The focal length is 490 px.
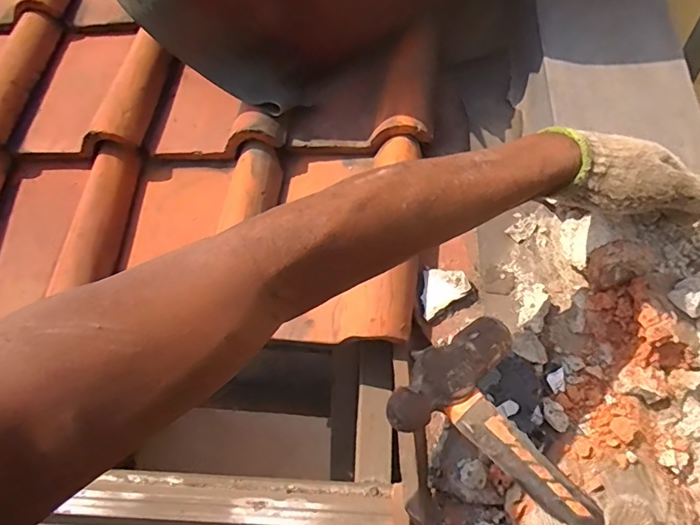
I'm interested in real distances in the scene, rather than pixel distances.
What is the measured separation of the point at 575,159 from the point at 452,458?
29.7 cm

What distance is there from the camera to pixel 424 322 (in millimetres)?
528

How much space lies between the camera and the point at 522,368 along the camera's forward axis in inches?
18.57

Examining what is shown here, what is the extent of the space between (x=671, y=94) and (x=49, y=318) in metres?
0.585

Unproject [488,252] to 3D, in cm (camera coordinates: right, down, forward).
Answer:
(15.4, -1.1, 53.9)

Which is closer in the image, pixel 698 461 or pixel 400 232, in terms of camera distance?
pixel 400 232

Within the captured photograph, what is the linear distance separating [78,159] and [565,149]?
58.1cm

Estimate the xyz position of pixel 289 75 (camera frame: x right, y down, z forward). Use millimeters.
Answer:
(-75, -229, 596)

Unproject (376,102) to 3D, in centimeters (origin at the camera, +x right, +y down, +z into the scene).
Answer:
(3.3, -20.0, 60.5)

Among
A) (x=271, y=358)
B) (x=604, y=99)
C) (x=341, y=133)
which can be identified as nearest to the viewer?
(x=604, y=99)

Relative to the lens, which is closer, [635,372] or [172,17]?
[635,372]

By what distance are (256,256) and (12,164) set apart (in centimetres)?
56.4

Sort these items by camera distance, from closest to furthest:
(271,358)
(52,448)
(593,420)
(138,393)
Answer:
(52,448)
(138,393)
(593,420)
(271,358)

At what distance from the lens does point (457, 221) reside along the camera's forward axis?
32.3cm

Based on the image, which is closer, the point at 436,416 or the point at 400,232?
the point at 400,232

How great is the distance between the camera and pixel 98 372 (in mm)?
209

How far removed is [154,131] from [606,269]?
571 mm

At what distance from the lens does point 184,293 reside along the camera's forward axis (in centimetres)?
24.5

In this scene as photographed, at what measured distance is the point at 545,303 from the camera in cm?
48.5

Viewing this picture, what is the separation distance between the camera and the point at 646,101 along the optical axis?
1.649ft

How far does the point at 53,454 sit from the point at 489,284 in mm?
431

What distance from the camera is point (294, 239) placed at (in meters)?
0.269

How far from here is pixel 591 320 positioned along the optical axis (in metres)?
0.478
